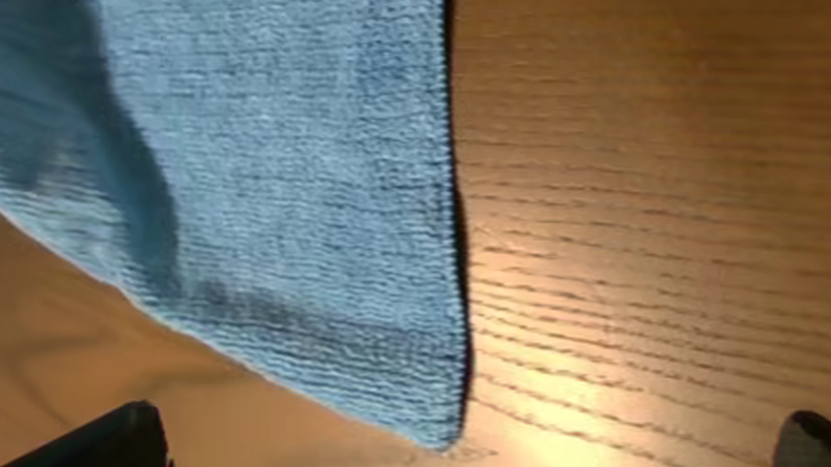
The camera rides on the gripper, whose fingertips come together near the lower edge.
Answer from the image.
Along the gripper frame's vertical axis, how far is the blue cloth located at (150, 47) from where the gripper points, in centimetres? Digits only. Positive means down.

-3.6

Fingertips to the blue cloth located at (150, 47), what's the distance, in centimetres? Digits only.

20.6

